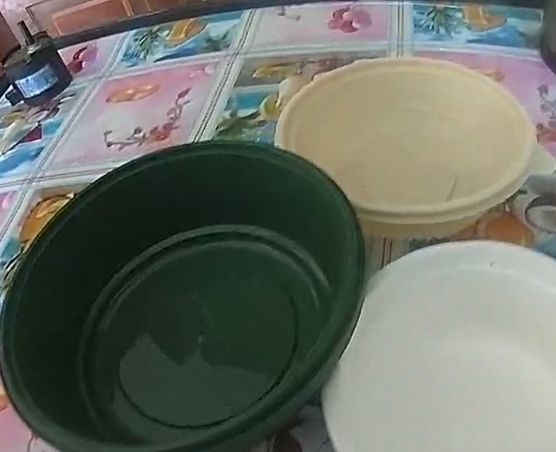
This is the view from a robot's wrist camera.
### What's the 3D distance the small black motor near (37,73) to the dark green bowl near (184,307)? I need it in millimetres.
~343 millimetres

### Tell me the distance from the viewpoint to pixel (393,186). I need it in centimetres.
~31.7 centimetres

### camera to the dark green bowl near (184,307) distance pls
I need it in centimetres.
~28.5 centimetres

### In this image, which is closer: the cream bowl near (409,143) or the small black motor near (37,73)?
the cream bowl

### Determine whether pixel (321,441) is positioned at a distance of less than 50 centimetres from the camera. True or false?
true

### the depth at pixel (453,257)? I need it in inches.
~8.8 inches

